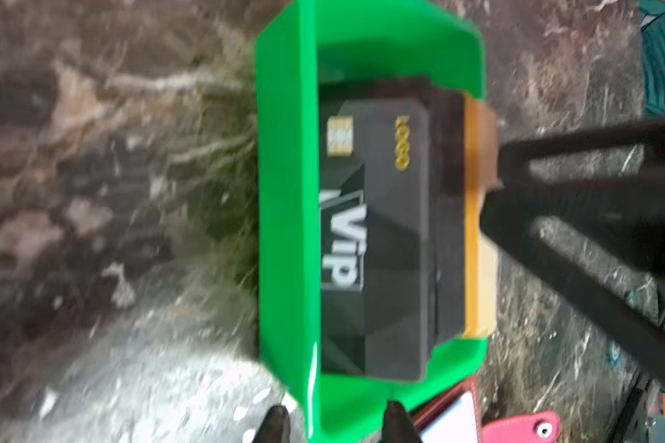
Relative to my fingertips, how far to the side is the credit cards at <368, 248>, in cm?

right by 1.3 centimetres

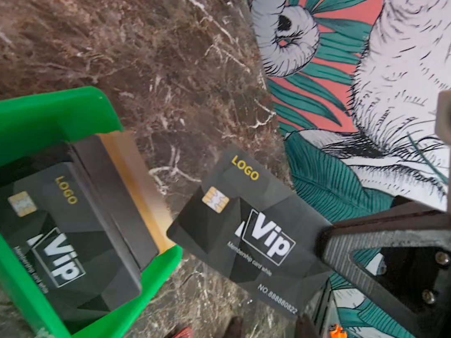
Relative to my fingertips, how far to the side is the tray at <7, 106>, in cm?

left by 12.7 centimetres

